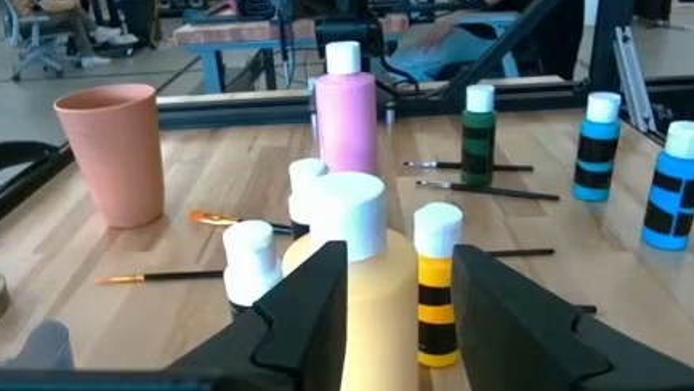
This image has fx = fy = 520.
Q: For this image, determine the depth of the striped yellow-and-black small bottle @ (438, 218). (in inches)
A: ~11.2 in.
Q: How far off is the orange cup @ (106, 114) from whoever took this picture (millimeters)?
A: ~433 mm.
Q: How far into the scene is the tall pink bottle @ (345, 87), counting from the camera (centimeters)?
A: ~40.6 cm.
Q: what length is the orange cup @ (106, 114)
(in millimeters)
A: ~134 mm.
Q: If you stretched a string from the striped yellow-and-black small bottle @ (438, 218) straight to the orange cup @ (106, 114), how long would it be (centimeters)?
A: ~30.4 cm.
